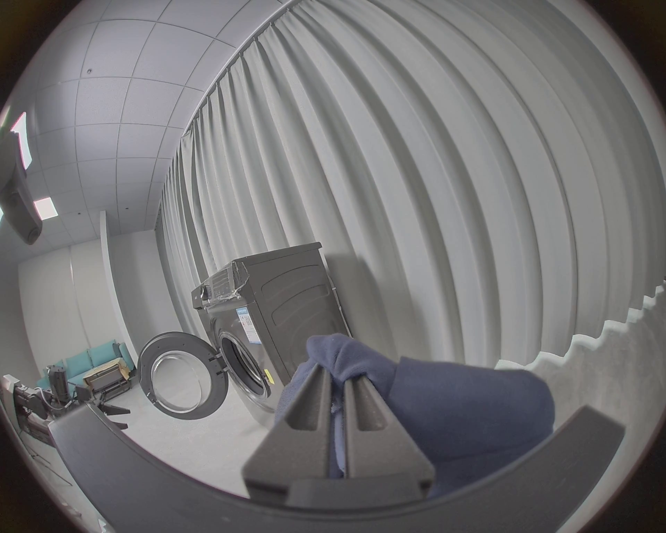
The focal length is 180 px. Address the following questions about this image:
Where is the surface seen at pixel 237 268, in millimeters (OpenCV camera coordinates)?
(-260, 6, 452)

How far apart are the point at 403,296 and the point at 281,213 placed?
804 mm

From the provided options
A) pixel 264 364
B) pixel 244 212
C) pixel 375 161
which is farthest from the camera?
pixel 244 212

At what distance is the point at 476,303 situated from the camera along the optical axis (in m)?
0.605

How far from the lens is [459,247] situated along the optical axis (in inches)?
24.27

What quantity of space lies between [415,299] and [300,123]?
113.7 cm

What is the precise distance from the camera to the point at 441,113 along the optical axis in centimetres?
52.6

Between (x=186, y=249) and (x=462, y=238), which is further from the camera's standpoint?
(x=186, y=249)

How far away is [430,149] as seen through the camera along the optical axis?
575mm

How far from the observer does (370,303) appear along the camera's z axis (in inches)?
34.45

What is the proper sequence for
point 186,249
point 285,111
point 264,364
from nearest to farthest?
point 264,364 → point 285,111 → point 186,249

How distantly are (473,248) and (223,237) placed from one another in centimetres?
165.7

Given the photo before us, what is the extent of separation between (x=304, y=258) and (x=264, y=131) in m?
0.957

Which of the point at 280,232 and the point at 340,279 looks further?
the point at 280,232

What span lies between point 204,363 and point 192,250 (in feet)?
5.003

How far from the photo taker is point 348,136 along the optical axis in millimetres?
765

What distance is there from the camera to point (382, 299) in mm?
785

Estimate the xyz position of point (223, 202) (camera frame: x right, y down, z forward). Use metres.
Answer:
(-0.882, -0.508, 1.256)

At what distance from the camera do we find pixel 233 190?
1.259m

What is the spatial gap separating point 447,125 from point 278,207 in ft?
3.122

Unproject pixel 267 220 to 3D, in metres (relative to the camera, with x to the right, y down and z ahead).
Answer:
(-0.423, -0.290, 1.096)

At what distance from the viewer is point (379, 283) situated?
2.566 ft

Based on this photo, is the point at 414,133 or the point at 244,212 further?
the point at 244,212
